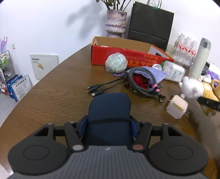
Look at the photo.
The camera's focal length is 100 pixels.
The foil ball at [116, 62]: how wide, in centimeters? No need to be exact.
7

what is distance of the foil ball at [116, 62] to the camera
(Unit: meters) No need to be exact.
0.28

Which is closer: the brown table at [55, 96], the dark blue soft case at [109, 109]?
dark blue soft case

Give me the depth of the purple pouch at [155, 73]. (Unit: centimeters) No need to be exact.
28

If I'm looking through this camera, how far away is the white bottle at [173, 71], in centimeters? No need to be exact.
30

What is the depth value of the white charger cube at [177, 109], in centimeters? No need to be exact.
18

